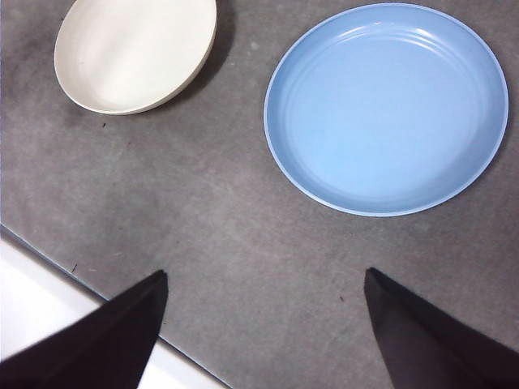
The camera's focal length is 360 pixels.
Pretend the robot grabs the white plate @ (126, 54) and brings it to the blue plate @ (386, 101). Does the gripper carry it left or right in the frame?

right

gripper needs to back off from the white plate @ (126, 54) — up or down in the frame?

down

